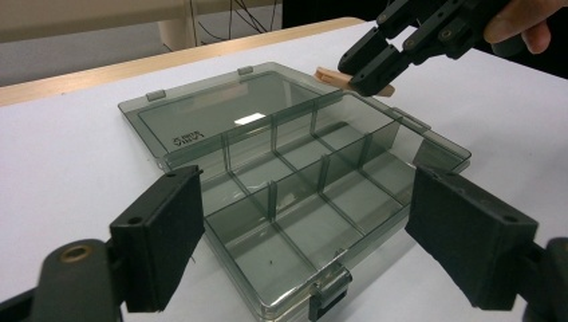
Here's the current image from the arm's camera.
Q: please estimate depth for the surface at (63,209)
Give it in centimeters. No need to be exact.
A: 21 cm.
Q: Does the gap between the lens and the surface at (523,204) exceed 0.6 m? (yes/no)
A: No
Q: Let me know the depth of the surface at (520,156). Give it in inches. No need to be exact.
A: It's 12 in away.
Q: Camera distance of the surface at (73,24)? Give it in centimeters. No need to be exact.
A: Estimated at 127 cm.
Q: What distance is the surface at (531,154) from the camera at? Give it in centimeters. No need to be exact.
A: I'd estimate 30 cm.
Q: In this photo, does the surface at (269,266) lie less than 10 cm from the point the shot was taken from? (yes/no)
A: No
